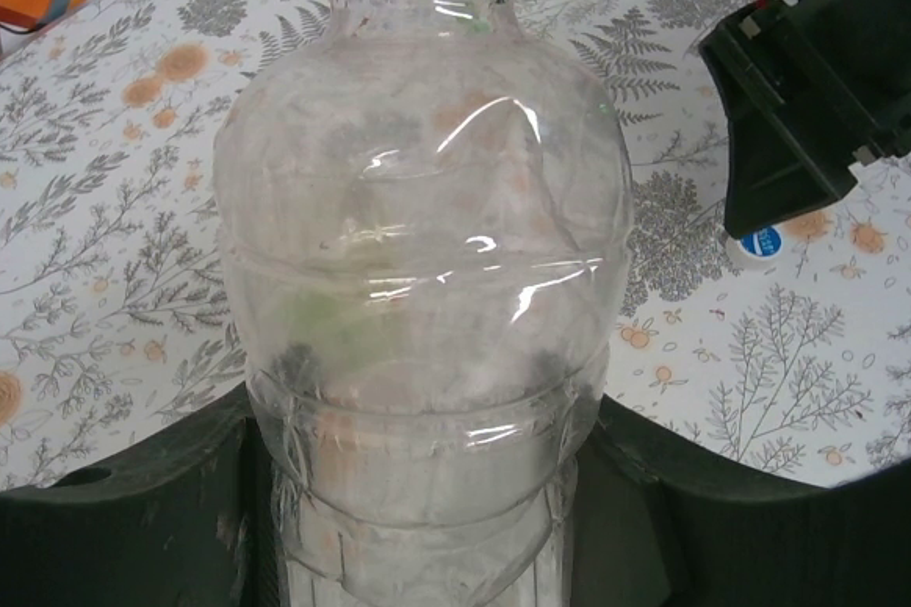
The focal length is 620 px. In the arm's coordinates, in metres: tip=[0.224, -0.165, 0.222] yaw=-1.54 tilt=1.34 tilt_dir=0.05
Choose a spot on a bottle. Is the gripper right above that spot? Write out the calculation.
Bottle: pixel (421, 171)
Going straight down, the gripper lands at: (423, 363)
Gap right in the image ≈ 0.008 m
Gap up in the image ≈ -0.003 m
Image right, in the arm's axes = (cos(yaw), sin(yaw)) = (cos(-1.54), sin(-1.54)) = (0.031, -1.000)
Image up, in the arm's axes = (-sin(yaw), cos(yaw)) = (1.000, 0.031)
Move = gap right · image right + gap up · image up = 0.008 · (0.031, -1.000) + (-0.003) · (1.000, 0.031) = (-0.003, -0.008) m
New position = tip + move = (0.224, -0.165) + (-0.003, -0.008) = (0.221, -0.173) m
Distance to move = √((-0.003)² + (-0.008)²) = 0.009 m
Lined up (within 0.02 m)? 0.009 < 0.02, so yes
